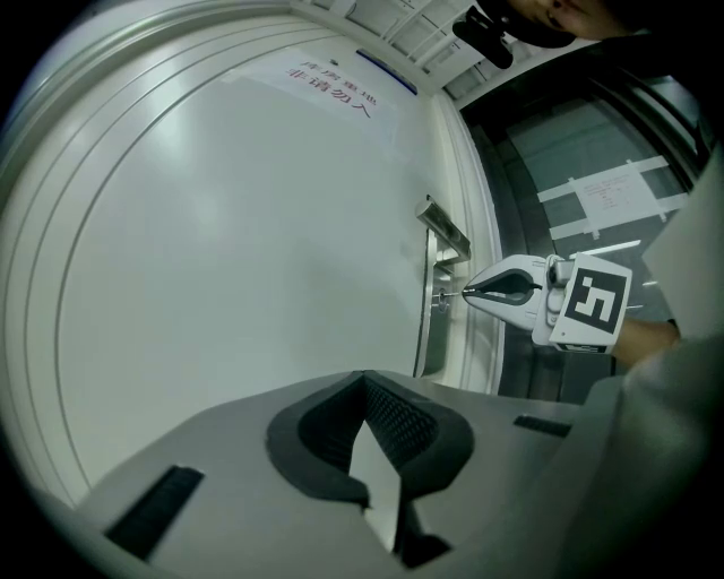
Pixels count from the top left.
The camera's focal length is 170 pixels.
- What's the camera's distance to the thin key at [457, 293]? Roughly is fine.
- That's 29 cm.
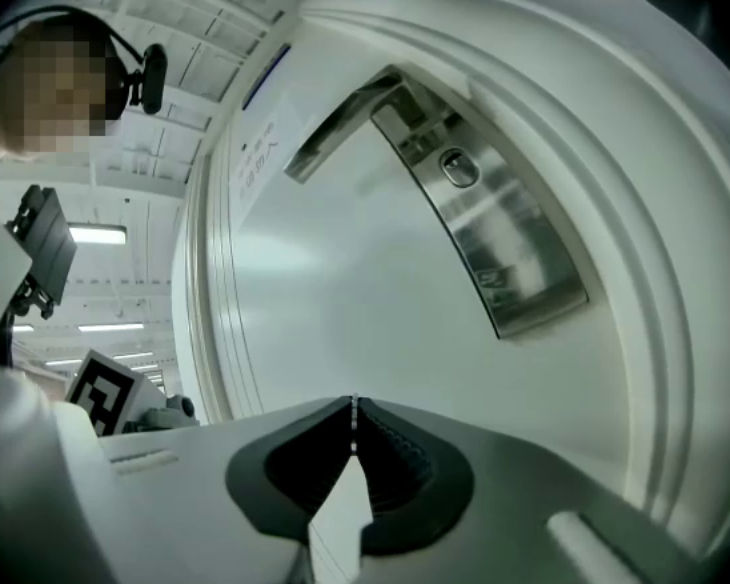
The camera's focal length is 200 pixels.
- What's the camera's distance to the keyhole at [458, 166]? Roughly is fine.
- That's 14 cm.
